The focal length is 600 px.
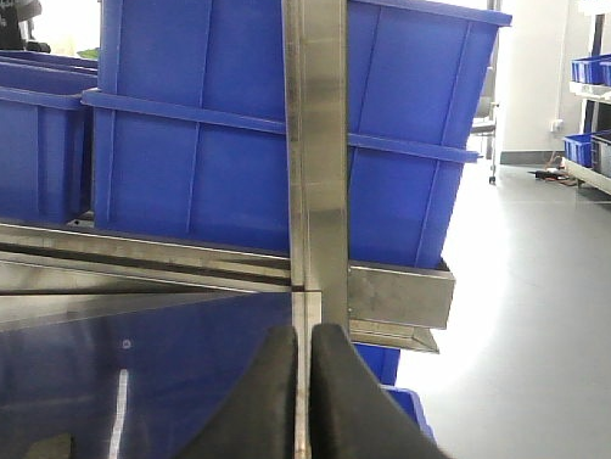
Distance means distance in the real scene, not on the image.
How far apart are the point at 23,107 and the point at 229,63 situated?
10.41 inches

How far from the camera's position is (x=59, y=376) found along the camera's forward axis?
19.71 inches

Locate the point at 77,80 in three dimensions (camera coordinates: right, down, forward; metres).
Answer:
(-0.347, -0.227, 0.929)

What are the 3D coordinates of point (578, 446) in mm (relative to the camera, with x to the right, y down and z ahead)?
(795, 631, 1806)

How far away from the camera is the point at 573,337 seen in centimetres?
242.5

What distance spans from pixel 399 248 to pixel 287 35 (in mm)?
305

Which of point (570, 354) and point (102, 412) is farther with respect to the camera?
point (570, 354)

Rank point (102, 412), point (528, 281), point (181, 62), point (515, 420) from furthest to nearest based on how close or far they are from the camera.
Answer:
point (528, 281) > point (515, 420) > point (181, 62) > point (102, 412)

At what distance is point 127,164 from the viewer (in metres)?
0.745

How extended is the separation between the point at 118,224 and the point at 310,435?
27.53 inches

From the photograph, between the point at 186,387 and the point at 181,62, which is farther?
the point at 181,62

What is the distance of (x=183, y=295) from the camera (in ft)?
2.193

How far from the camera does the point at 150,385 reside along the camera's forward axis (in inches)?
19.15

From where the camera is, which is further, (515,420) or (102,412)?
(515,420)

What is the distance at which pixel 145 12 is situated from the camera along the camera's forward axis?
2.256ft

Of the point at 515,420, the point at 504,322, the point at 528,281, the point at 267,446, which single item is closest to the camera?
the point at 267,446

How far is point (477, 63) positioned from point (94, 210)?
1.629 feet

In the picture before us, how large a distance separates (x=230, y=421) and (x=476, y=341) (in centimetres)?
246.0

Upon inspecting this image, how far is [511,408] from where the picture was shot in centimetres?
198.5

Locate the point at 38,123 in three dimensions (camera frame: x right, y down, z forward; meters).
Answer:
(-0.328, -0.131, 0.752)

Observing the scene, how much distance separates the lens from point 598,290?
9.290 feet

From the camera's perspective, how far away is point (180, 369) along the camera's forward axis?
0.509 meters

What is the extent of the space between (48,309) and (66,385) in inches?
6.63
